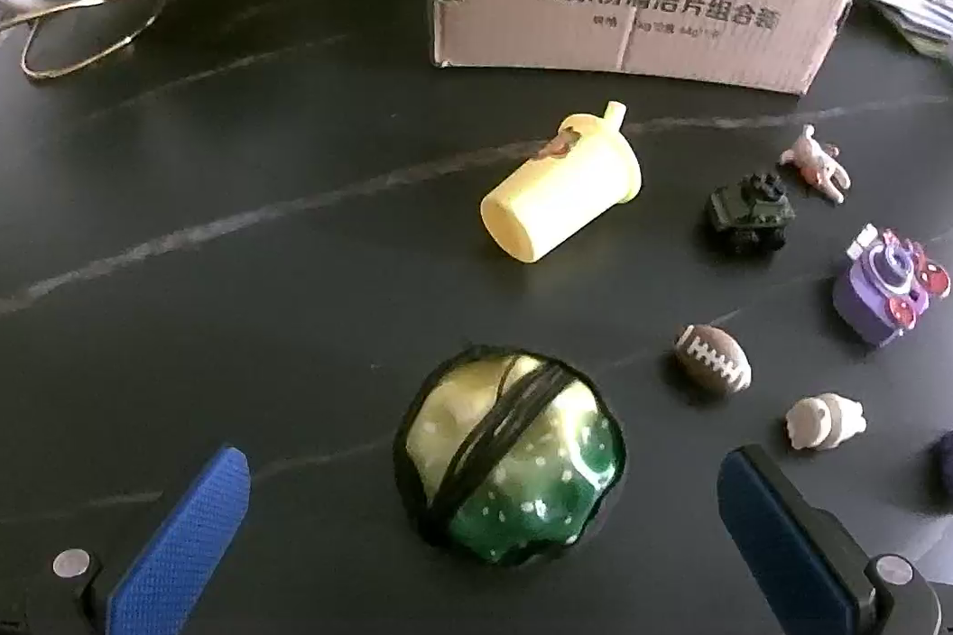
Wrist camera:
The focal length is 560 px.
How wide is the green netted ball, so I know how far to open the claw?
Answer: 54 mm
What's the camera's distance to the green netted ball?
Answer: 122 mm
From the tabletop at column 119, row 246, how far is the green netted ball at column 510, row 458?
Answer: 207 mm
